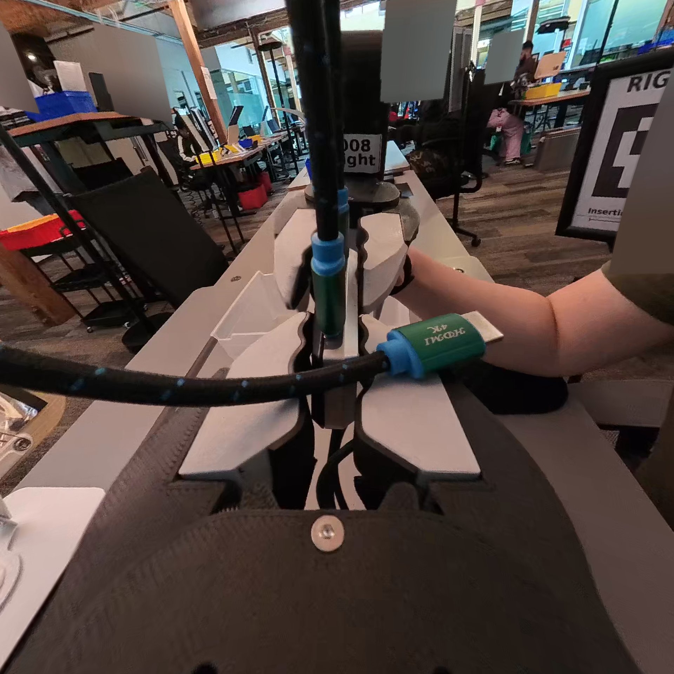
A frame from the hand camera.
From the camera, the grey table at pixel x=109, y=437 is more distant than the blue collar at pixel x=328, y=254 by 35.1 cm.
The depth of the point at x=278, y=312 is 63.1 cm.
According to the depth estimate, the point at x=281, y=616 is 4.1 cm from the camera.
